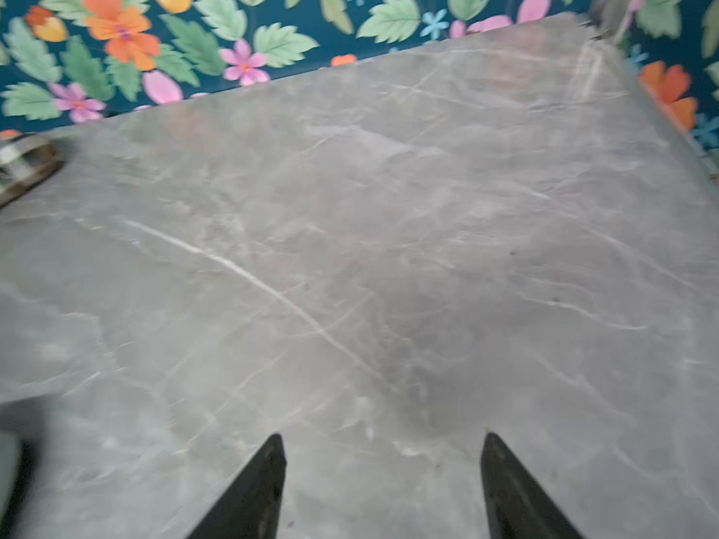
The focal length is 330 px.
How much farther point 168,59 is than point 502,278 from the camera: 6 in.
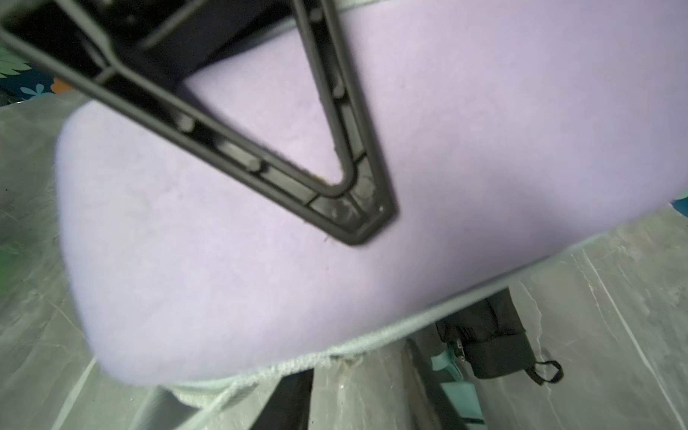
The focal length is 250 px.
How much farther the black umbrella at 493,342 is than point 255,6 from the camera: 5 in.
